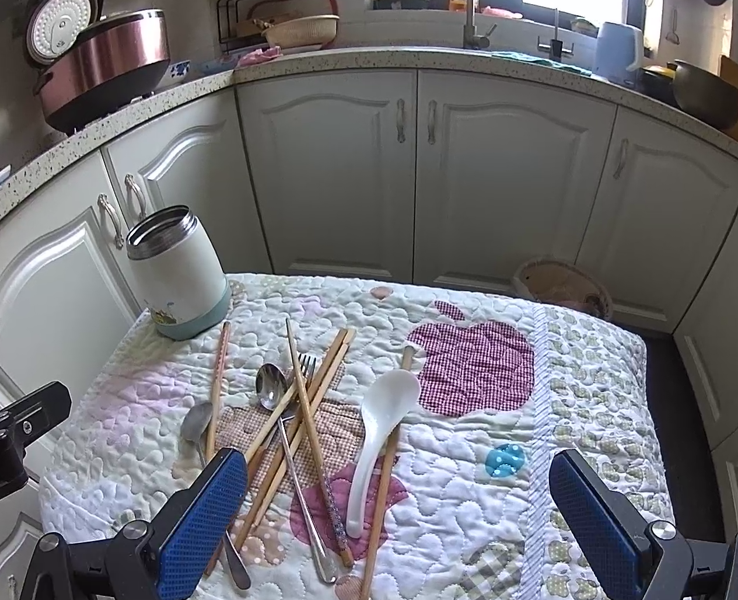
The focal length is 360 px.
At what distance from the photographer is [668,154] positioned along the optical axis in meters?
0.598

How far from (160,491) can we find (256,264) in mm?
878

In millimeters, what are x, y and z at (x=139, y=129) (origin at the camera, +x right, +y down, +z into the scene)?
(-426, -332, 518)

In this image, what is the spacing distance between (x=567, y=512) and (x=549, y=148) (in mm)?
840

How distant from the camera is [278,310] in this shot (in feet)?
1.296

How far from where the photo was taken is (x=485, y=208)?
864mm

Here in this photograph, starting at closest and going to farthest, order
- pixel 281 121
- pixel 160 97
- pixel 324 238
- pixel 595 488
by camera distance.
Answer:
pixel 595 488 < pixel 160 97 < pixel 281 121 < pixel 324 238

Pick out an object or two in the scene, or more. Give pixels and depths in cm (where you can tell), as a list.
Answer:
- white ceramic spoon [384, 410]: 28.7 cm
- woven basket [562, 287]: 87.8 cm
- fork [305, 367]: 33.1 cm
- rice cooker [98, 65]
- smaller spoon [272, 384]: 30.6 cm

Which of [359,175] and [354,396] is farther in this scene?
[359,175]

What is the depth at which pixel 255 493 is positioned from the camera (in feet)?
0.788

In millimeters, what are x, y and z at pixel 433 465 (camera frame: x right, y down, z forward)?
(49, 126, 252)

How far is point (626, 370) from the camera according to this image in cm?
30.7

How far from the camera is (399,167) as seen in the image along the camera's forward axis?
2.795 feet

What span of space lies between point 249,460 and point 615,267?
1.018 m

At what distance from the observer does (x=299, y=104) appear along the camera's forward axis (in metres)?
0.783

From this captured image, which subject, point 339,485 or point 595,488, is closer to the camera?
point 595,488

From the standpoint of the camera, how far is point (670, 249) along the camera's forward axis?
74.8 centimetres

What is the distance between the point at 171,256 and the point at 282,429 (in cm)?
20.4
